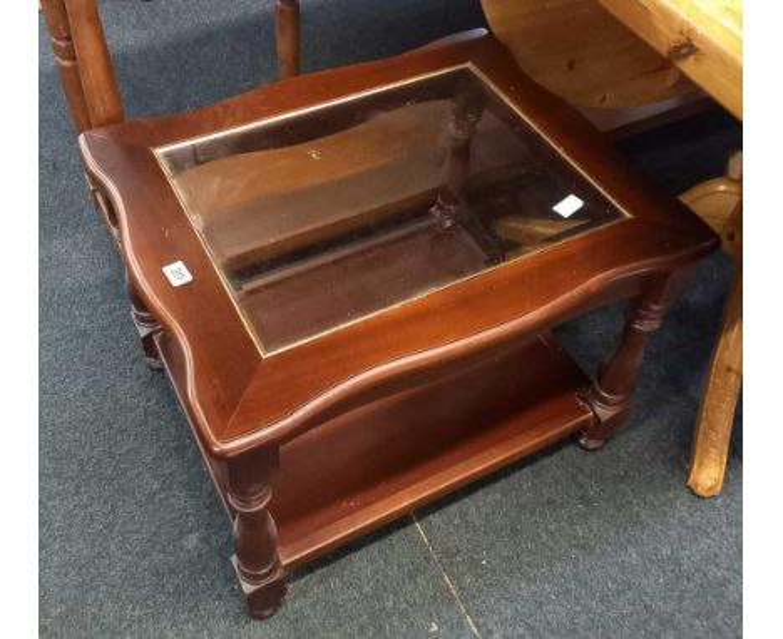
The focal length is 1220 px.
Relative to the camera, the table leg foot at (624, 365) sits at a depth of 1.7m.
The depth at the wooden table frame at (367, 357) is 1.3m.
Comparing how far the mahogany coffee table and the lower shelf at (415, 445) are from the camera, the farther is the lower shelf.
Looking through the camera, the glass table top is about 1.5m away.
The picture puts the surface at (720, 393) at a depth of 1.7m.
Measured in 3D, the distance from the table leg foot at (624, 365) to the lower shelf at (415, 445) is 0.3m.
